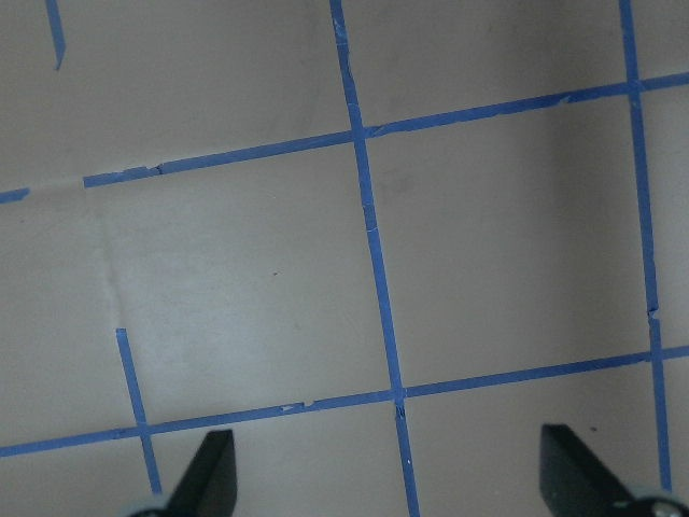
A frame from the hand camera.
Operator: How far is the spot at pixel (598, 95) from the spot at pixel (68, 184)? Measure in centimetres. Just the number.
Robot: 47.1
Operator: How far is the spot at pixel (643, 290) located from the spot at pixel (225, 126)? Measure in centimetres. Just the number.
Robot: 39.8
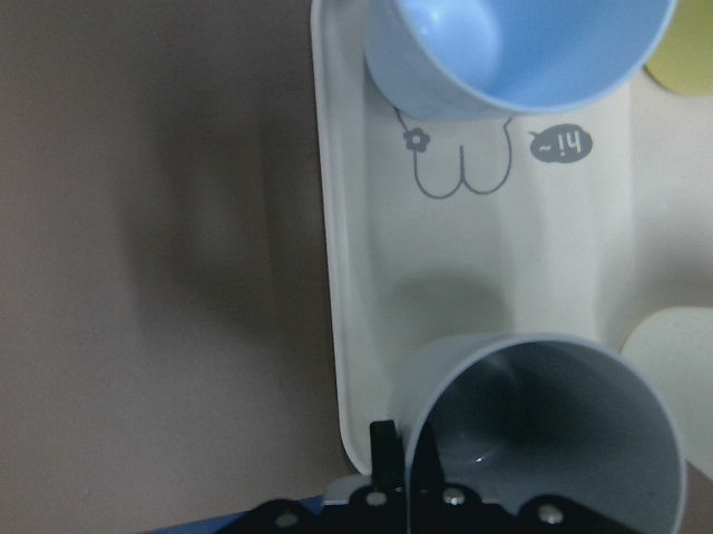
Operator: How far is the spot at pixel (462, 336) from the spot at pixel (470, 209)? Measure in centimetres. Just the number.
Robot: 5.3
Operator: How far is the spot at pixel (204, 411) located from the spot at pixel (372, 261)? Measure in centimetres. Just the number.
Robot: 9.0
